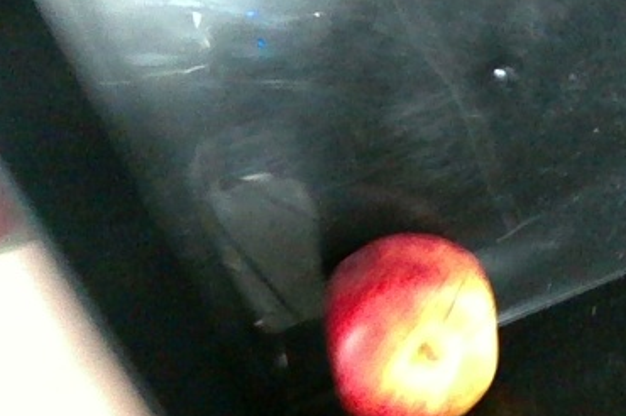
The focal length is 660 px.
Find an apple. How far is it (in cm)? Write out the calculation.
Pixel: (411, 303)
Opposite edges: (327, 336), (496, 327)
Span in the image = √((496 - 327)² + (336 - 327)²) = 169 px
Physical span ≈ 6.4 cm
Distance = focal length × physical span / span in the image = 660 × 6.4 / 169 = 25.0 cm
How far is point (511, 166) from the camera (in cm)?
28.7
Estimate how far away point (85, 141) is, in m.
0.221
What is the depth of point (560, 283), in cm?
31.6
